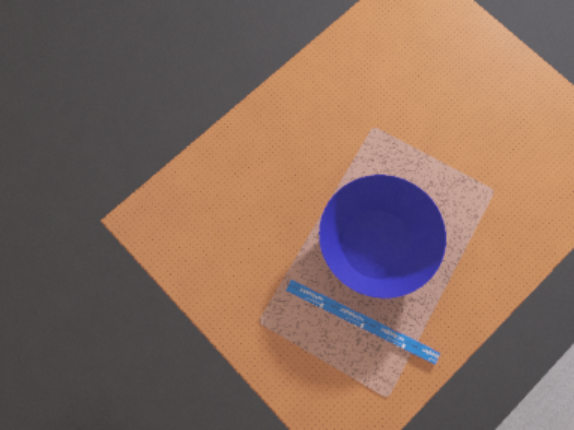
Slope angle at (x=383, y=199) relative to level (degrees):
54
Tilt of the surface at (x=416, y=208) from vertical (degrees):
34
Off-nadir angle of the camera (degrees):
16
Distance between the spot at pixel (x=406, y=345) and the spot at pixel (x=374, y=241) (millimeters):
182
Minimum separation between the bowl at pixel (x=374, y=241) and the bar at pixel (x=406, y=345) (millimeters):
46
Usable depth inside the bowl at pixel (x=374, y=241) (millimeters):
65
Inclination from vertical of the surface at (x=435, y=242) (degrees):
32
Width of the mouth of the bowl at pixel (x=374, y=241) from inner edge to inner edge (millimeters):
206
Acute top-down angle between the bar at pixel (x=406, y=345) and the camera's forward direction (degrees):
64
